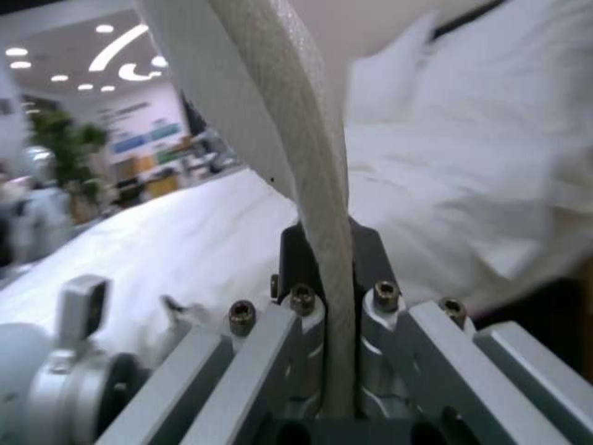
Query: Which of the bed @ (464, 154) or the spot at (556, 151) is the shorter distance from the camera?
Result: the spot at (556, 151)
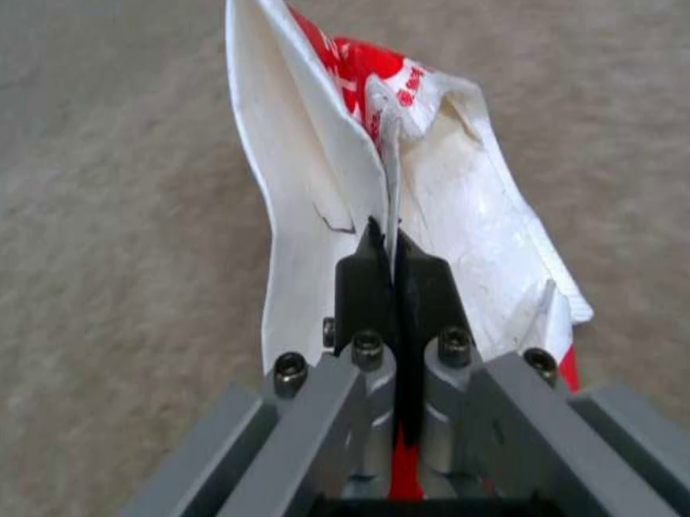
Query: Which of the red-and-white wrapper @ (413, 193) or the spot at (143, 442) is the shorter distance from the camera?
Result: the spot at (143, 442)
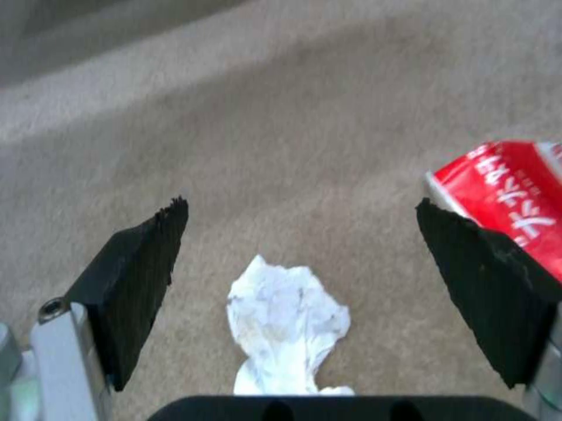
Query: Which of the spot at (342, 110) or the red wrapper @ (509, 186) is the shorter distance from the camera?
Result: the red wrapper @ (509, 186)
